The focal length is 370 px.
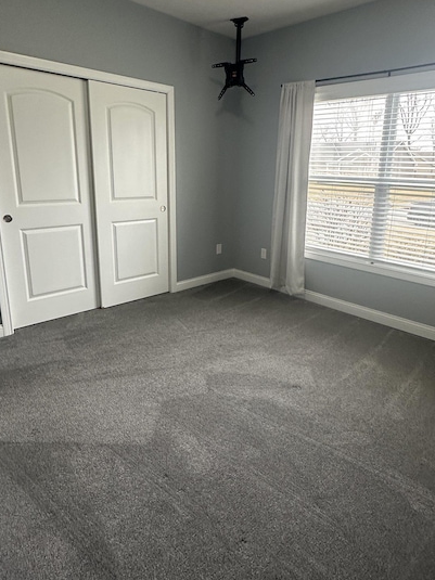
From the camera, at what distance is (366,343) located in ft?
9.58

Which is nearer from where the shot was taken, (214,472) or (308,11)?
(214,472)

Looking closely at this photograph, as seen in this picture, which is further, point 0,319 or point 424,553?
point 0,319

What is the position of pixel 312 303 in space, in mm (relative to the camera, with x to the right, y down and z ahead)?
(987, 109, 3728)

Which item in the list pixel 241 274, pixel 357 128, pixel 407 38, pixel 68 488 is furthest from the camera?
pixel 241 274

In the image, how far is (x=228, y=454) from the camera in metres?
1.91

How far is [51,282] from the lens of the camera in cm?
331

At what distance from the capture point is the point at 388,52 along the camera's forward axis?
267cm

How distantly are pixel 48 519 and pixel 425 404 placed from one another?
1998 millimetres

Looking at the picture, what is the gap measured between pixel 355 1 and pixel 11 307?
371cm

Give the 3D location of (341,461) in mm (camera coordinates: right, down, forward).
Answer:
(608, 812, 1838)

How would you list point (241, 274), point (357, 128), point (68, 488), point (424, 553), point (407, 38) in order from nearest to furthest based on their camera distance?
1. point (424, 553)
2. point (68, 488)
3. point (407, 38)
4. point (357, 128)
5. point (241, 274)

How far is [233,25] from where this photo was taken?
338 centimetres

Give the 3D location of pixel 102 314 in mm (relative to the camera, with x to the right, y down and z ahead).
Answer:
(-1019, 195, 3526)

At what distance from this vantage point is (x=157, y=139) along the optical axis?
3518 millimetres

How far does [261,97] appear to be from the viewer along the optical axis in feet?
12.1

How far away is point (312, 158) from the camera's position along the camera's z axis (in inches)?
136

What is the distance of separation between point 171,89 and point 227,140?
2.74 feet

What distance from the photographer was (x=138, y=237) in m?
3.70

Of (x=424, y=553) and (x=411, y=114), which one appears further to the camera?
(x=411, y=114)

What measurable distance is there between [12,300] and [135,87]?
2081 mm

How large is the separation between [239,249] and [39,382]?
2593 millimetres

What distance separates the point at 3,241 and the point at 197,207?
186cm
